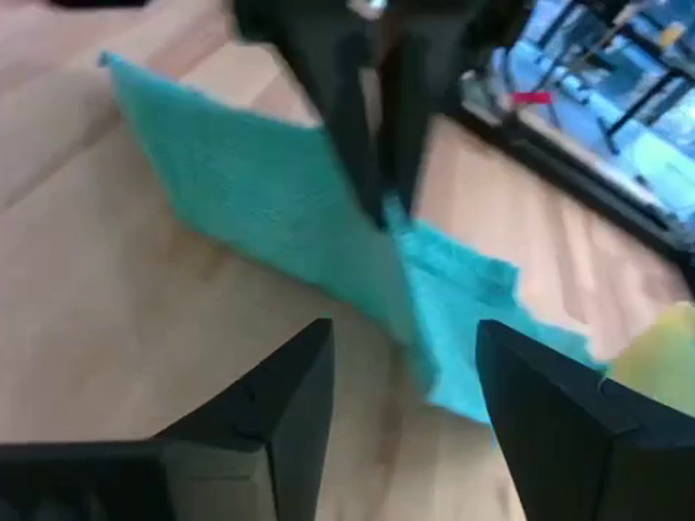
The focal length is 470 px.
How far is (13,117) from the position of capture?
0.234 m

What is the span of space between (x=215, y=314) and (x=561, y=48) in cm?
392.8

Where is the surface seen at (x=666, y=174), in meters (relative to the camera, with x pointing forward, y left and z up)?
(3.361, -2.393, 0.645)

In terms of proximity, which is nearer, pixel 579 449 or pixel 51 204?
pixel 579 449

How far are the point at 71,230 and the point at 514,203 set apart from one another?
1.188ft

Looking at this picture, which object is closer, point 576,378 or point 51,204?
point 576,378

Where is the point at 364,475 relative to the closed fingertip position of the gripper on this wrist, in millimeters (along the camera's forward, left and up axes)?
(93, 9, -74)

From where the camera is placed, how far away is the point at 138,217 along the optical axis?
23.2cm

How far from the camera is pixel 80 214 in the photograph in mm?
218

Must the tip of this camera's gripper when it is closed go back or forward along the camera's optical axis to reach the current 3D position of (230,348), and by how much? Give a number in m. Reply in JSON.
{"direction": "forward", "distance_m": 0.102}

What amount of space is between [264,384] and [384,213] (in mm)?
66

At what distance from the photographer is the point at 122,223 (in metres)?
0.225

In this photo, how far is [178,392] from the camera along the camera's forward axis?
18.8 cm

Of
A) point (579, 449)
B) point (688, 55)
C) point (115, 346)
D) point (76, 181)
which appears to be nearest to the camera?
point (579, 449)

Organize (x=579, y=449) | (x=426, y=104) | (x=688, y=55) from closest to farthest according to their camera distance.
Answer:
(x=579, y=449) < (x=426, y=104) < (x=688, y=55)

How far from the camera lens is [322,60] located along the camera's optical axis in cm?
11.5

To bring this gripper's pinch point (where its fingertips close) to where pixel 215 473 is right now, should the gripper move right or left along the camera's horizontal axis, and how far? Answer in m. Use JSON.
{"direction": "left", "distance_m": 0.029}

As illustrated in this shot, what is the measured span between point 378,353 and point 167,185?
0.136 m

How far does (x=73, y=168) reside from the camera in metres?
0.231

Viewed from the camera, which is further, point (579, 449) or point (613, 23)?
point (613, 23)

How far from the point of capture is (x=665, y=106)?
337.4cm

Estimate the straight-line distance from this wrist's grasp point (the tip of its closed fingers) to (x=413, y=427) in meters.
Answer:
0.136

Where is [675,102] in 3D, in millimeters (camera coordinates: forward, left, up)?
(3338, -2450, 1184)

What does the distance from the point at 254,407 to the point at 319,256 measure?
16.5cm

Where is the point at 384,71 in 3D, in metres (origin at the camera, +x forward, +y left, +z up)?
(0.139, -0.011, 0.056)

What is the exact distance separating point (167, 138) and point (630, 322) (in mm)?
395

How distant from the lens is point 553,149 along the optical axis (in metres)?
0.538
